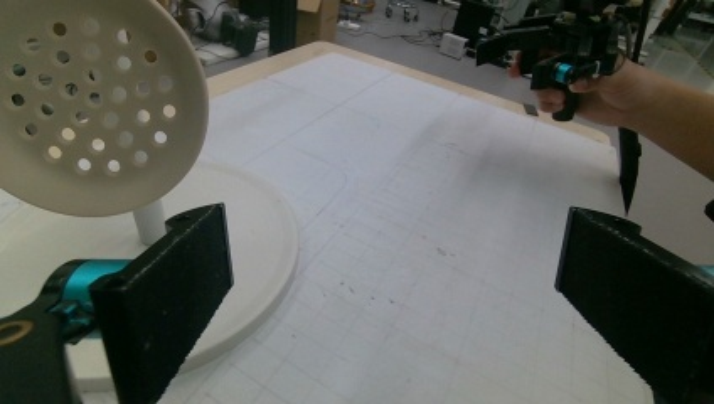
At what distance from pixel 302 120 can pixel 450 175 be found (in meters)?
0.196

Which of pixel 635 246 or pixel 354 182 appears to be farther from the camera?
pixel 354 182

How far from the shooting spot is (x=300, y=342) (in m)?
0.234

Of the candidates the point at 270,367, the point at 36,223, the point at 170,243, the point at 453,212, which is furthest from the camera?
the point at 453,212

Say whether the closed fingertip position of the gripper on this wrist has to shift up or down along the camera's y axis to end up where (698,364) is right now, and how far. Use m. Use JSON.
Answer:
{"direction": "down", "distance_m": 0.019}

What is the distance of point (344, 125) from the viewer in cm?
46.9

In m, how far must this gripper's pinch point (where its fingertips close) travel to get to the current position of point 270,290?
0.160

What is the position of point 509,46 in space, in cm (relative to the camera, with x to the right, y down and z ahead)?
(16.3, -16.7, 38.9)

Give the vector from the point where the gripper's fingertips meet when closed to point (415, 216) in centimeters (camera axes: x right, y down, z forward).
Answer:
(4.6, 0.6, 23.7)

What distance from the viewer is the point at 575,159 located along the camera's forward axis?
0.500 metres

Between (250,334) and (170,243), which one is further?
(250,334)

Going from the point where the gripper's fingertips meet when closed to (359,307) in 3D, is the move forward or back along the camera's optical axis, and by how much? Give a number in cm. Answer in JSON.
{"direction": "forward", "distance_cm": 14.8}

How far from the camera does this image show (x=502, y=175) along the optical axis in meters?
0.434

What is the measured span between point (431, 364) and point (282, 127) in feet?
1.041

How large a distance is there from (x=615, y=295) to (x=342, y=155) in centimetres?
35.4

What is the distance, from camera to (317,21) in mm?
2345

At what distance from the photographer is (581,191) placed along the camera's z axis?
43.6cm

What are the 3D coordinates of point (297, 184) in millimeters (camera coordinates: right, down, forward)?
(-59, -18, 360)

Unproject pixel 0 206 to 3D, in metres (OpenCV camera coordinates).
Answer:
(-0.276, 0.003, 0.281)

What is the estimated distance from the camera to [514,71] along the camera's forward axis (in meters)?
0.417

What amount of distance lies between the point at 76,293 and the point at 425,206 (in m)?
0.324

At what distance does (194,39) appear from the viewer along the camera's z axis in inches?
89.92

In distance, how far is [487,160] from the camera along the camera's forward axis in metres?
0.457

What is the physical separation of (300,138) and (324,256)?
18.4cm

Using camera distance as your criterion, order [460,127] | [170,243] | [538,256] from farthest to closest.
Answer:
[460,127], [538,256], [170,243]

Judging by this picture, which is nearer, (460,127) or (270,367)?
(270,367)

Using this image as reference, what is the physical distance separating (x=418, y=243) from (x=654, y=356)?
0.838ft
